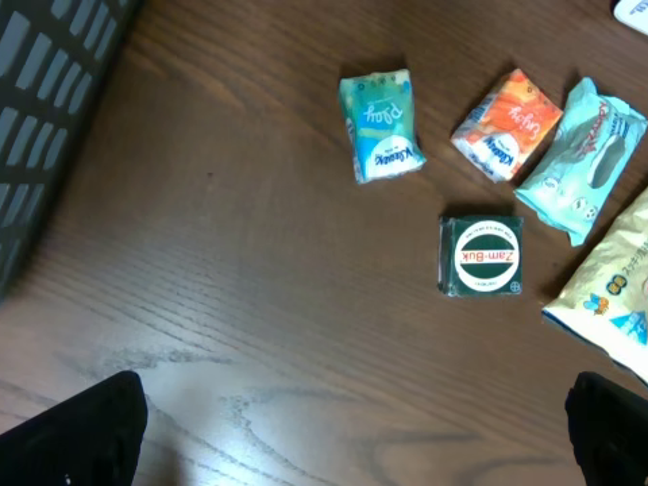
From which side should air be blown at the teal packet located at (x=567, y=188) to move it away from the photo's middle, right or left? left
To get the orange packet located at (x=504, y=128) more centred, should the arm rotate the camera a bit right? yes
